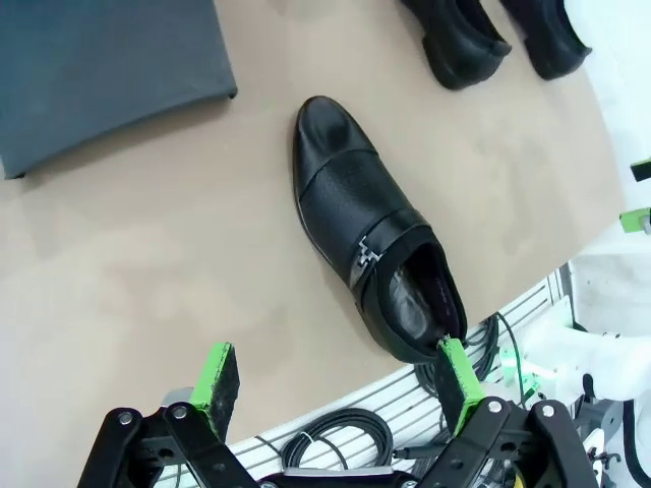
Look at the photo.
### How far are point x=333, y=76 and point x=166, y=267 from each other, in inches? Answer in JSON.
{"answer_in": 10.3}

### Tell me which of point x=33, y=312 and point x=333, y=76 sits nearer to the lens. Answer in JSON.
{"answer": "point x=33, y=312"}

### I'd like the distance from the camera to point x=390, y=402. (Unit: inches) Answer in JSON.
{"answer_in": 21.3}

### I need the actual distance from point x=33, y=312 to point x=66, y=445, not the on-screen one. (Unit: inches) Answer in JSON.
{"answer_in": 5.6}

